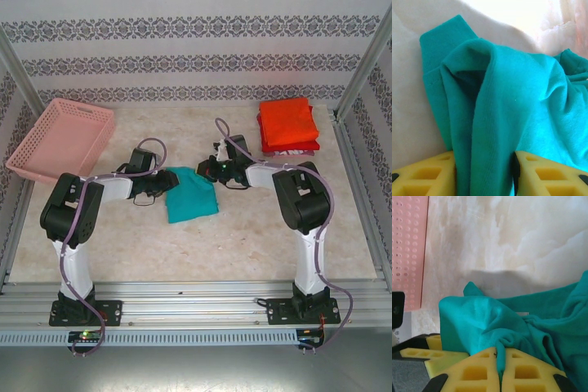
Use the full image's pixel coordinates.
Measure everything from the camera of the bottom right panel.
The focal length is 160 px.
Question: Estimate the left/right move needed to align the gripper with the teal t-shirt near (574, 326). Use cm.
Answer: Approximately 3.8 centimeters right.

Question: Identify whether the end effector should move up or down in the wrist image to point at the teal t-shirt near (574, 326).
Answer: I'd say up.

